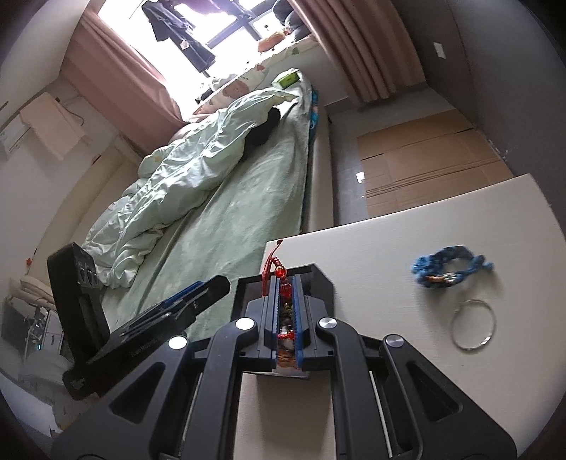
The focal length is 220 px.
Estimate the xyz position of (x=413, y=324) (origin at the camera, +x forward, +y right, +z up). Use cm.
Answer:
(17.6, 13.1, -9.9)

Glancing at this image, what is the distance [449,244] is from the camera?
0.20 metres

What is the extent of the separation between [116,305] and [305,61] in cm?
183.5

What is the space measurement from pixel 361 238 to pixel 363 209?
657mm

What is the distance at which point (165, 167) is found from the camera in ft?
3.54

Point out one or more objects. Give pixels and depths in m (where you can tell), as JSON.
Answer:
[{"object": "blue braided bracelet", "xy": [449, 269]}, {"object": "red beaded cord bracelet", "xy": [279, 272]}, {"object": "white table", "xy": [442, 241], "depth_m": 0.203}, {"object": "thin metal ring", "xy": [474, 324]}]

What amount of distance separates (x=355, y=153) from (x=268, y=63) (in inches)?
37.65

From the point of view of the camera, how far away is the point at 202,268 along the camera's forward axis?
1.469 ft

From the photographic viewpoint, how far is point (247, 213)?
0.48 m

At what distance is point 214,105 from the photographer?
1.59 metres

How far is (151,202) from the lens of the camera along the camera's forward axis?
2.371 feet

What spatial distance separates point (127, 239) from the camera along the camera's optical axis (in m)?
0.80

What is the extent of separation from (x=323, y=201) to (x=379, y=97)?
3.530 ft

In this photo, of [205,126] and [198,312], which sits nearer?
[198,312]

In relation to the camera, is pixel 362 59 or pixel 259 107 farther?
pixel 362 59

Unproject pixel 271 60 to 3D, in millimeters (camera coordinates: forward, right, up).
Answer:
(1245, -91, 1217)

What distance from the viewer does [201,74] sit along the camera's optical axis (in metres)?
2.09

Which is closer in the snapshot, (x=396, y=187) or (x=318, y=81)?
(x=396, y=187)
